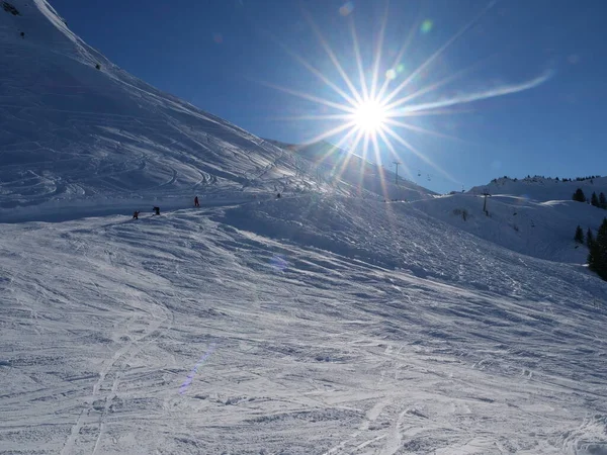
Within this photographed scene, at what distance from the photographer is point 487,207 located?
57.0 metres

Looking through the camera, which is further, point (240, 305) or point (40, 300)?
point (240, 305)

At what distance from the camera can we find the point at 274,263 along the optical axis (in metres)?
16.9

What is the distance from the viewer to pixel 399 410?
6.54 metres

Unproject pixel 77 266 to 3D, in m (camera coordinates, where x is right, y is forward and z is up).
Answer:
(-6.73, 13.02, -1.16)

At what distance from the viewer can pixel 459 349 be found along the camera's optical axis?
34.3ft

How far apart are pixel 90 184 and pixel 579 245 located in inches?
2024

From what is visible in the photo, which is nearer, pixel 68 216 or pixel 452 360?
pixel 452 360

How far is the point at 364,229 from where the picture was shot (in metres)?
25.8

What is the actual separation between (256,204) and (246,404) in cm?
2077

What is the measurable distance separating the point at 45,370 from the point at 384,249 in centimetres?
1745

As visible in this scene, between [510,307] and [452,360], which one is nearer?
[452,360]

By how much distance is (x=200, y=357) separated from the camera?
7.96 meters

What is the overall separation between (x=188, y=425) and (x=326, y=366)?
129 inches

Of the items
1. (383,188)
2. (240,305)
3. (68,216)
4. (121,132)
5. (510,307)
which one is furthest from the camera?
(383,188)

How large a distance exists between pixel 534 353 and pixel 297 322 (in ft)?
19.3

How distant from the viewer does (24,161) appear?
30328 mm

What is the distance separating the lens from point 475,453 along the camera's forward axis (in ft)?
17.6

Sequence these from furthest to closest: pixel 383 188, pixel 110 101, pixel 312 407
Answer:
pixel 383 188 > pixel 110 101 > pixel 312 407

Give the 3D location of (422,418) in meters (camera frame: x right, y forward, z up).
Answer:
(1.72, 6.32, -2.76)

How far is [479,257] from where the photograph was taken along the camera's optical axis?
25.8 meters

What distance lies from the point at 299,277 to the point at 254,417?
979cm

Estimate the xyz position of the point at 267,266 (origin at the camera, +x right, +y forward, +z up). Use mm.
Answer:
(-1345, 16375, -1459)
